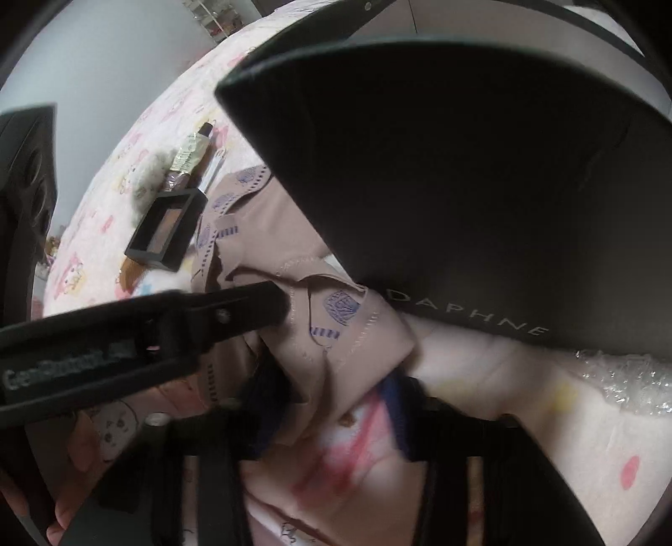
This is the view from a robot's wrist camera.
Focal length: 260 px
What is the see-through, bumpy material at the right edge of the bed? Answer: It looks like a piece of clear bubble wrap.
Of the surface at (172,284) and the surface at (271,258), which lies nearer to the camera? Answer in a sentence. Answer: The surface at (271,258) is in front.
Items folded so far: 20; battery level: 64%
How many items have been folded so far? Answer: So far, 20 items have been folded.
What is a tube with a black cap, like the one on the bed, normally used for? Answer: Holding and squeezing out cream or paste
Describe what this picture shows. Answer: A gripper is holding a beige cloth with blue patterns over a bed with a colourful printed sheet, next to a large black box and a few small items.
